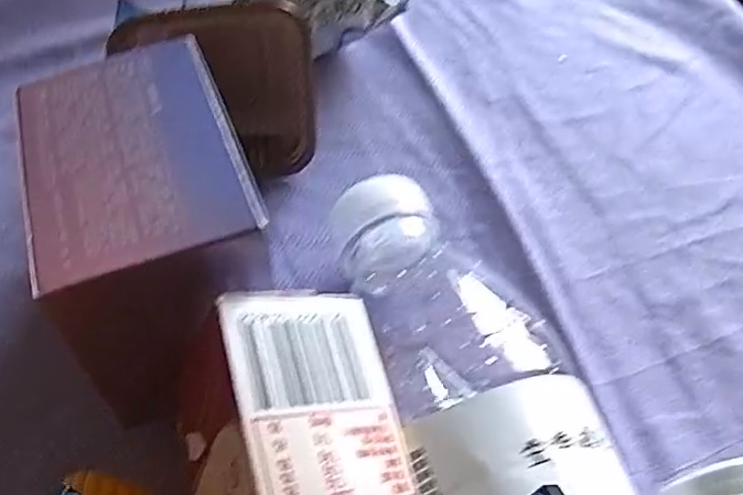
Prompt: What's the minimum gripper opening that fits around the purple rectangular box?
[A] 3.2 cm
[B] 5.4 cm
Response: B

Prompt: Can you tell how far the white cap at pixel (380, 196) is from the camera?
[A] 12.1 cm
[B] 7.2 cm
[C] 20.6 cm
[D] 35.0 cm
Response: C

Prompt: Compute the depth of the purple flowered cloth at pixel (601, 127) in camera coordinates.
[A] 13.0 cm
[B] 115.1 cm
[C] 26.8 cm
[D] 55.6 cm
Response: C

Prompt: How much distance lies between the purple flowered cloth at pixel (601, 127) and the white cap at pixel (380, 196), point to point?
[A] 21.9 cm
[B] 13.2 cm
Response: B

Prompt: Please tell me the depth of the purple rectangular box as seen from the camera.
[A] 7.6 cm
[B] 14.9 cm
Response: B

